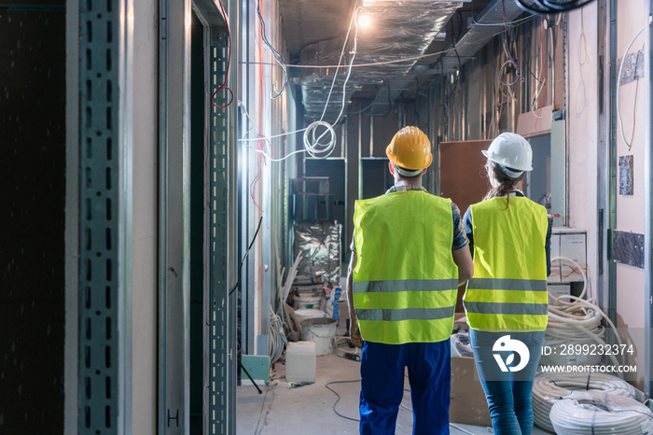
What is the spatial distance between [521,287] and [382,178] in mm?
9223

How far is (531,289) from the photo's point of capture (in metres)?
2.17

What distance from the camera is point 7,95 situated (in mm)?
1223

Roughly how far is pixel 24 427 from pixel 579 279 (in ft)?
12.8

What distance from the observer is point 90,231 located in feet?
3.17

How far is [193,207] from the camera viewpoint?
2049 millimetres

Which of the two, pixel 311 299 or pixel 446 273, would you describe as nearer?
pixel 446 273

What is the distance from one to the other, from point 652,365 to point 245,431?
2.38 meters

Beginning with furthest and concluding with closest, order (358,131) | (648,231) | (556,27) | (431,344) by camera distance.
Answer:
(358,131) > (556,27) > (648,231) > (431,344)

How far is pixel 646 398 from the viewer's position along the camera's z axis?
10.2ft

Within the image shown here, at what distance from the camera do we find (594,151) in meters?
4.01

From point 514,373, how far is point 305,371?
1.88 meters

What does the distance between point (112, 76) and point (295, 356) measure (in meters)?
3.01

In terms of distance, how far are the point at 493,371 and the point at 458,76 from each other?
608 centimetres

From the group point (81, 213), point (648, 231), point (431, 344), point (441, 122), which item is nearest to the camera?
point (81, 213)

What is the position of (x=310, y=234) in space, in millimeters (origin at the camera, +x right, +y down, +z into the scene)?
(-227, 240, 7254)

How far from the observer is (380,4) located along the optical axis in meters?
4.11

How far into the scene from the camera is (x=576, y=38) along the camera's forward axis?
427 centimetres

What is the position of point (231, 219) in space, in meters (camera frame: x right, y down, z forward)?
(-0.39, 0.01, 2.15)

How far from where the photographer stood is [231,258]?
7.08ft

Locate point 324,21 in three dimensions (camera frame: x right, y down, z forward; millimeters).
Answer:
(-29, -2436, 6508)

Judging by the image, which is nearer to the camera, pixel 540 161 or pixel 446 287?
pixel 446 287

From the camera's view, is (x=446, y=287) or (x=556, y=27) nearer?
(x=446, y=287)
